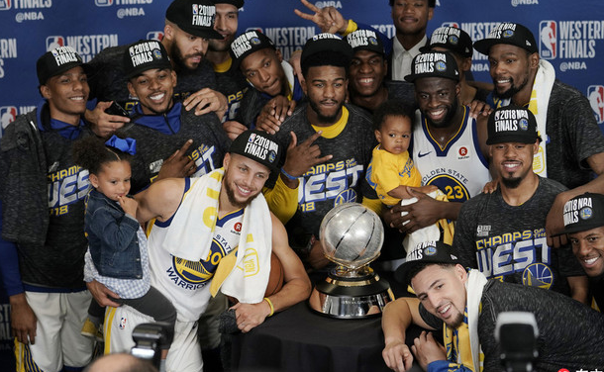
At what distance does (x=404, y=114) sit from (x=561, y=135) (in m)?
0.87

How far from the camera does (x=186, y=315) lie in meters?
3.77

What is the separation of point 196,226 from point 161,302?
41 cm

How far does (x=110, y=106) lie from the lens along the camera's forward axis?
4271mm

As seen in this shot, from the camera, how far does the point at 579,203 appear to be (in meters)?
3.30

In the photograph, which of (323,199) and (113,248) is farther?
(323,199)

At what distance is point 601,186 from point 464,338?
4.24ft

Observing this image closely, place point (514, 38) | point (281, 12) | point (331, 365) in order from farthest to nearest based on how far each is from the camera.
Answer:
point (281, 12) → point (514, 38) → point (331, 365)

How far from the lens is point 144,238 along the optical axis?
358cm

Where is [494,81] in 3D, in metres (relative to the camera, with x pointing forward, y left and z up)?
(4.21, -1.06, 0.57)

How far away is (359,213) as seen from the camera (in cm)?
341

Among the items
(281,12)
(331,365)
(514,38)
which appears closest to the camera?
(331,365)

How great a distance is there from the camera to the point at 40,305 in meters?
4.40

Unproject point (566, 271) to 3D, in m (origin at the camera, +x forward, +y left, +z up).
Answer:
(3.55, -1.23, -0.40)

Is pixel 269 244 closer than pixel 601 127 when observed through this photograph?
Yes

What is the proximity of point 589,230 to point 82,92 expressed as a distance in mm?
2704

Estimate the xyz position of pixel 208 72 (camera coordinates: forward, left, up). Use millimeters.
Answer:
(4644, 567, 687)

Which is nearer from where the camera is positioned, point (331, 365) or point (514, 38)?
point (331, 365)

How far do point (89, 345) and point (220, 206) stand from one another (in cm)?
152

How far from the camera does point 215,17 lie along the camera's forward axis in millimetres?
4667

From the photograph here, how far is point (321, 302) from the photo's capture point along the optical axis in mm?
3484

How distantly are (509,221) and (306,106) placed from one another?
1.36 metres

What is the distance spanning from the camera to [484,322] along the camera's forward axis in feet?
9.66
